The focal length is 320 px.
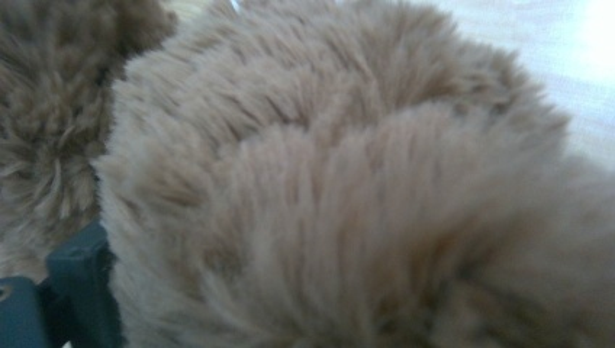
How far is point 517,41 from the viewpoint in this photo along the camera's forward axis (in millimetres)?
182

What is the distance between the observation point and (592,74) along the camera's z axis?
15.6cm

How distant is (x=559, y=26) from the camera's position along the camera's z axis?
0.179 metres

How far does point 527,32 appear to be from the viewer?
18.4 centimetres

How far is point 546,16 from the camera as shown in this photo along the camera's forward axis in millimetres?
186

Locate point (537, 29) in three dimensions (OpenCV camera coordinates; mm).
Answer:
(134, -84, 183)

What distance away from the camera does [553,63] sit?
0.166 meters

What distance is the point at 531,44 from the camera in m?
0.178

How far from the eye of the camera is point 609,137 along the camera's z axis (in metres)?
0.136

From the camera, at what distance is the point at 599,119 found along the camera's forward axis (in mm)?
142
